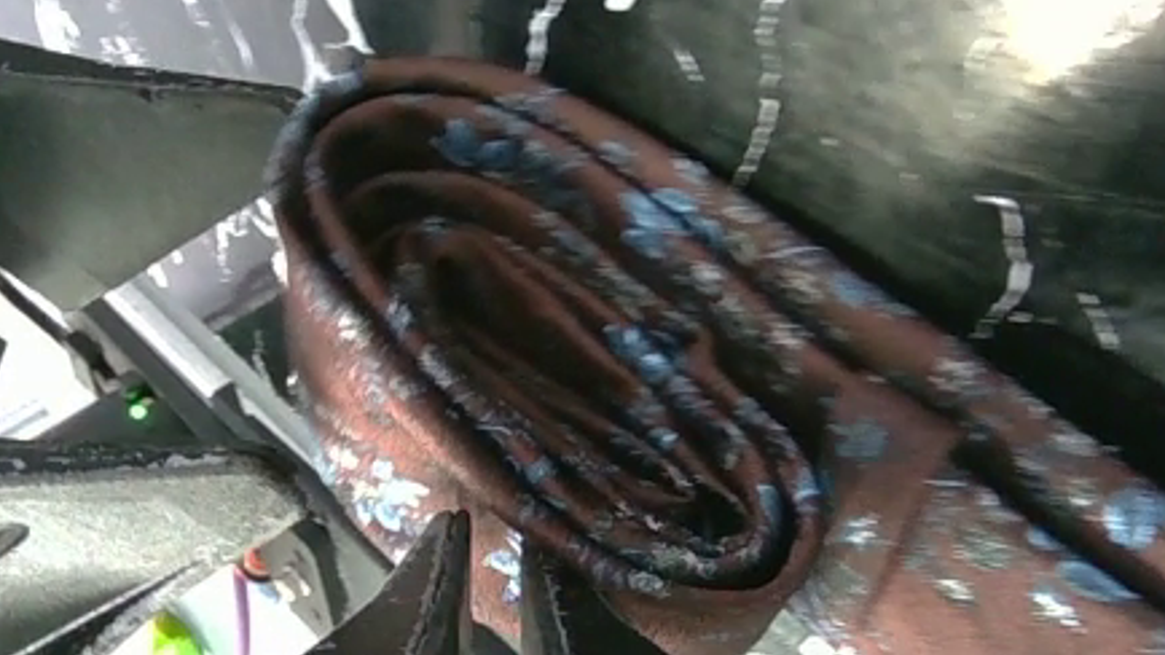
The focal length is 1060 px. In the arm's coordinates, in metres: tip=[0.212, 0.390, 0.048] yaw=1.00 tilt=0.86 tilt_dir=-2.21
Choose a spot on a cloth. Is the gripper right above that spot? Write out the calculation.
Cloth: at (559, 336)
Spot straight below the gripper: (671, 415)
Offset right in the image ≈ -0.003 m
Offset up in the image ≈ 0.030 m
Image right, in the arm's axes = (cos(yaw), sin(yaw)) = (cos(1.00), sin(1.00)) = (0.540, 0.841)
Image up, in the arm's axes = (-sin(yaw), cos(yaw)) = (-0.841, 0.540)
Move = offset right × image right + offset up × image up = -0.003 × (0.540, 0.841) + 0.030 × (-0.841, 0.540) = (-0.027, 0.014) m
Target = tip + move = (0.212, 0.390) + (-0.027, 0.014) = (0.185, 0.404) m
Distance to move = √((-0.027)² + 0.014²) = 0.030 m
Lined up (within 0.02 m)? 0.030 ≥ 0.02, so no
